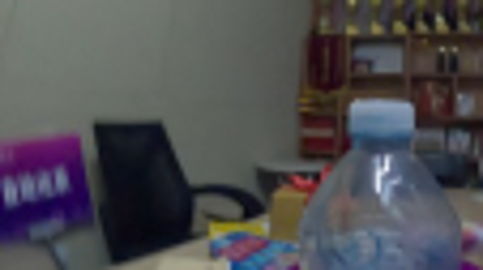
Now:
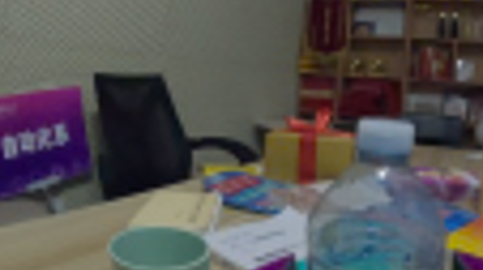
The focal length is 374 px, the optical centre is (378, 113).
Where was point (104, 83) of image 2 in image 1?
[104, 132]
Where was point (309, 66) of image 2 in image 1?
[309, 105]
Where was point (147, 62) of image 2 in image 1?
[145, 107]
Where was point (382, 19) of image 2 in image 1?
[381, 56]
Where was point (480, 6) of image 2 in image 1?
[479, 39]
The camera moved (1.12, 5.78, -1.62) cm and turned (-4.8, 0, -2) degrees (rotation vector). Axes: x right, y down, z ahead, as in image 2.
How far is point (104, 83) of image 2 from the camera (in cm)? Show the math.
Match in image 1: (104, 132)
Lens distortion: too large to triangulate
Estimated depth ≈ 128.1 cm
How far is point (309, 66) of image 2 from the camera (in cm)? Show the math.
Match in image 1: (309, 105)
Lens distortion: small
Corrected for the turn = (309, 105) rotated by (4.8, 0, 2) degrees = (309, 71)
Parallax in y = 71 - 66 = 5 px, too small to triangulate
Estimated depth ≈ 343.9 cm
